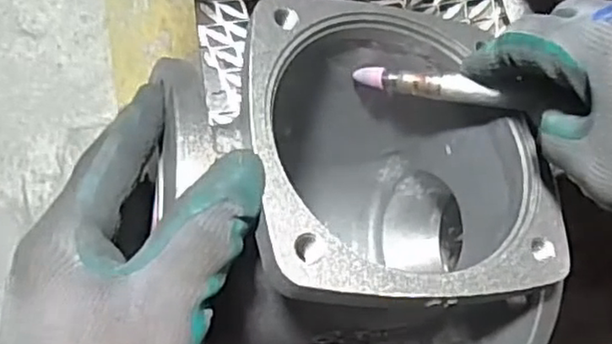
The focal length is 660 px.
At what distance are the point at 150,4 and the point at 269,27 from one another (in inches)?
19.57

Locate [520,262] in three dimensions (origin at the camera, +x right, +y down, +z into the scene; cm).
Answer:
(9.8, 4.0, 29.7)

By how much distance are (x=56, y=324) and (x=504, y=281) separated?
0.178 m

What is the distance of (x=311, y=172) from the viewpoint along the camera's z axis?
0.421 meters

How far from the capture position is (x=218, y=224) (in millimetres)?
251

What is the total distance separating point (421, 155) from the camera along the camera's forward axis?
405 millimetres

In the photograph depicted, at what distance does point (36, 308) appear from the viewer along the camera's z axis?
236 mm

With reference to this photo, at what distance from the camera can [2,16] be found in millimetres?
782

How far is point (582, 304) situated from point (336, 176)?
421 millimetres

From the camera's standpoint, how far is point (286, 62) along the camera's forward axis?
304 millimetres

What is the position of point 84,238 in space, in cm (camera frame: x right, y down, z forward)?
(-7.9, 2.3, 25.0)

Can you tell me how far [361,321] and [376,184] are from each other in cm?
13.5

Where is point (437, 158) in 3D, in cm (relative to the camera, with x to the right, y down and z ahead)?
(8.0, -0.9, 39.2)

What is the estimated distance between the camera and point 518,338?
34.9 centimetres

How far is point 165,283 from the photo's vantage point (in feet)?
0.788

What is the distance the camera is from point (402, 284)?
27.2cm

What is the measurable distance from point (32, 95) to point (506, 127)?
603 mm
